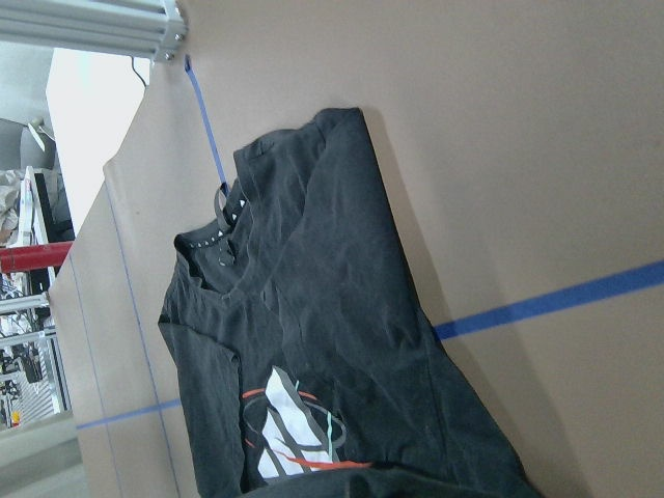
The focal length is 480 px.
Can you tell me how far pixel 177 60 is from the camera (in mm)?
544

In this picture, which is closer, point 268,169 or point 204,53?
point 268,169

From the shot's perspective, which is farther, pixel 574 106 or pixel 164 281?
pixel 164 281

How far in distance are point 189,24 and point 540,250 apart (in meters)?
0.435

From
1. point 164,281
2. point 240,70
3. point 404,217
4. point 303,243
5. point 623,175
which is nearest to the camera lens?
point 623,175

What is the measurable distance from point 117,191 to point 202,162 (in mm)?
322

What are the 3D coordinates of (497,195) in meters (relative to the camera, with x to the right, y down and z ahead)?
(0.091, -0.029, 0.267)

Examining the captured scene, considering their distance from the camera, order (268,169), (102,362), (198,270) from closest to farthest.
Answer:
1. (268,169)
2. (198,270)
3. (102,362)

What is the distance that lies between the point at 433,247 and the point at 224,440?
1.325ft

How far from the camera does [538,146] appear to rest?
0.246 m

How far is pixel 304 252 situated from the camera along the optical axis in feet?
1.285

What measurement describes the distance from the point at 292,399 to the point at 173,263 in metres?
0.283

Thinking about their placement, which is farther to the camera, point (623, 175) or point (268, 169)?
point (268, 169)

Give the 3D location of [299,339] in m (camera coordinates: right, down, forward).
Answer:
(-0.030, 0.081, 0.421)

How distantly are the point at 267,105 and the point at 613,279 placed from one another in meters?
0.309

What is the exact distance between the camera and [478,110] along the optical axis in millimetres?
269

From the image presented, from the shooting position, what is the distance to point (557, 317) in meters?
0.248

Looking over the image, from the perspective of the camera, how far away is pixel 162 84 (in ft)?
1.945

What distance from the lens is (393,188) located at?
1.063ft

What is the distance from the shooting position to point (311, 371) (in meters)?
0.414

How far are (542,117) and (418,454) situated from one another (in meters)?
0.230

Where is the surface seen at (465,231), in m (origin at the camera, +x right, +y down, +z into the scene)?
(0.078, -0.009, 0.285)

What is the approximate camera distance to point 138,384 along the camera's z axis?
32.62 inches
